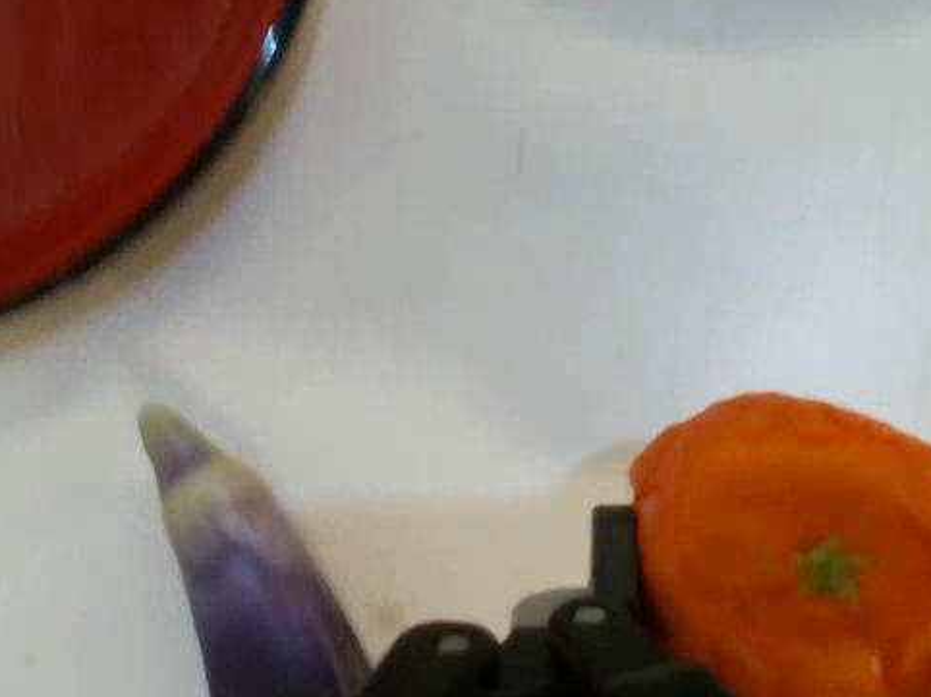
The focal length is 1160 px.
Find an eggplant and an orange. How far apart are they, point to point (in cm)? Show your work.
Eggplant: at (253, 613), depth ~ 25.6 cm
Orange: at (825, 560), depth ~ 15.1 cm
Gap across the image ~ 10.7 cm
Depth gap = 25.6 - 15.1 = 10.5 cm
Distance = sqrt(gap across the image**2 + depth gap**2) = sqrt(10.7**2 + 10.5**2) = 15.0 cm
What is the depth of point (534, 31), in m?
0.30
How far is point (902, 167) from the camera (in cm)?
29.4
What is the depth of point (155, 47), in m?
0.29
